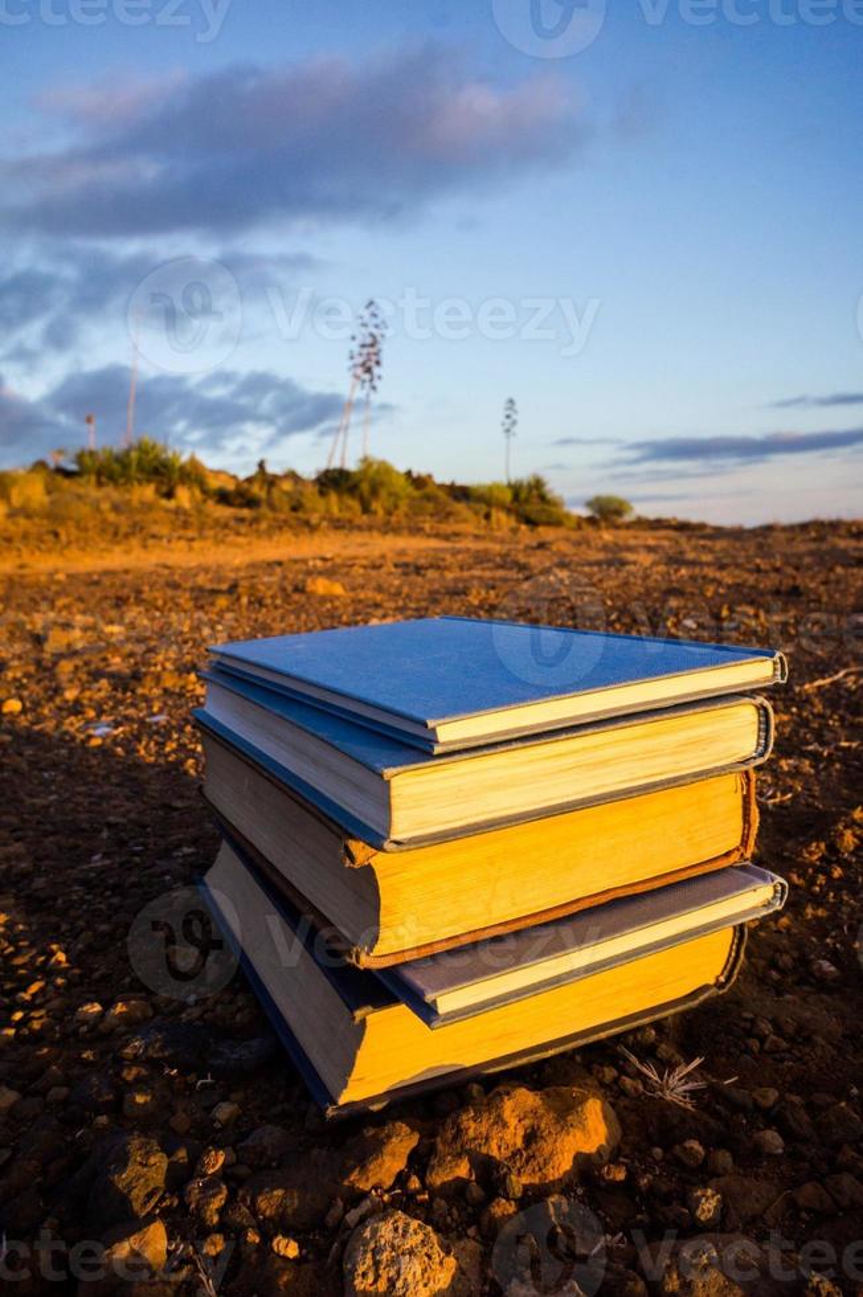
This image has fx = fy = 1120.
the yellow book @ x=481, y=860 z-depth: 0.392 m.
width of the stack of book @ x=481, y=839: 0.205 m.
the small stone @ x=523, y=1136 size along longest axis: 0.063 m.
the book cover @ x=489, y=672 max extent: 0.220 m.
